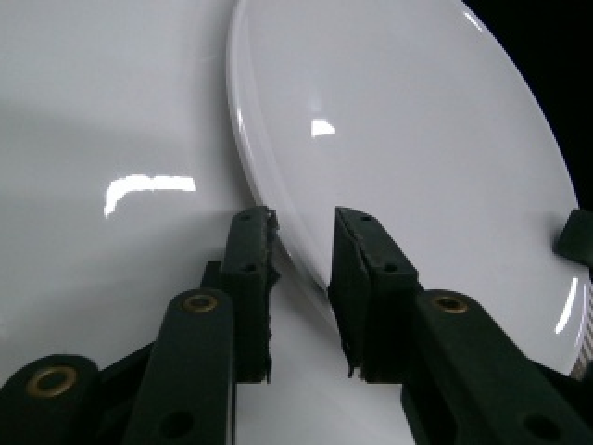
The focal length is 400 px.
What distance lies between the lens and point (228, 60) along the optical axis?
4.48 inches

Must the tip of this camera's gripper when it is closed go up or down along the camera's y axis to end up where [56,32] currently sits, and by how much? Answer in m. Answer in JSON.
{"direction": "up", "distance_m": 0.053}

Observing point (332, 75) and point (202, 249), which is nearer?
point (202, 249)

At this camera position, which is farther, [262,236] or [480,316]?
[262,236]

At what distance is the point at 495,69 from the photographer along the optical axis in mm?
235

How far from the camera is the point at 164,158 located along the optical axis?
92 millimetres

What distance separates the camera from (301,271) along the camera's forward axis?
0.345 feet

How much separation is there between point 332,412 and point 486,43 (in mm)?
226

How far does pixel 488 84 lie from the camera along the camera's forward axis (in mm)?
230

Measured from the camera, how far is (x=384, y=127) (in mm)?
184

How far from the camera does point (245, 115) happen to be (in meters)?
0.112

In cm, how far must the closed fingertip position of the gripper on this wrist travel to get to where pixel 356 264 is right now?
3.6

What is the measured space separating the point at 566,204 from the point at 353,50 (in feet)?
0.468

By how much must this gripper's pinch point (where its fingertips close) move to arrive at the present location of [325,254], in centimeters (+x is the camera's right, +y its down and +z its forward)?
(0.7, 0.3, 1.2)

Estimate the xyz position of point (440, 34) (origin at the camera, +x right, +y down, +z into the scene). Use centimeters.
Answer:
(7.7, -10.1, 22.1)

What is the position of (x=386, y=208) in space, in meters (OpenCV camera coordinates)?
(0.036, -0.006, 0.168)

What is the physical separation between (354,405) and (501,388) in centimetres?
6.0

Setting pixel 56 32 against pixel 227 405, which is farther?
pixel 56 32

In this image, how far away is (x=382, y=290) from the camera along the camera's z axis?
0.236 feet

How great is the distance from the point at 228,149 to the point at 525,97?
201 millimetres

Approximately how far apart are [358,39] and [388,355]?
0.156 metres

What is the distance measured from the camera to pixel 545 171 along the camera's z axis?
0.738ft

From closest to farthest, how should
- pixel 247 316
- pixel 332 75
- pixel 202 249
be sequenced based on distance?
pixel 247 316
pixel 202 249
pixel 332 75

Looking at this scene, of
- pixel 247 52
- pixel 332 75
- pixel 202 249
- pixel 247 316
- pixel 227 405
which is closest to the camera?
pixel 227 405

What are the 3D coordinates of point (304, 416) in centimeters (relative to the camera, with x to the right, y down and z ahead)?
(0.2, 4.6, 9.6)

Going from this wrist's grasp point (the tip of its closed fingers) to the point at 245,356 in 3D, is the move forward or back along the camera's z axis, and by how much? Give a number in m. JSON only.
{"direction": "back", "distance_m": 0.039}

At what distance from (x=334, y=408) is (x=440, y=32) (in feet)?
0.666
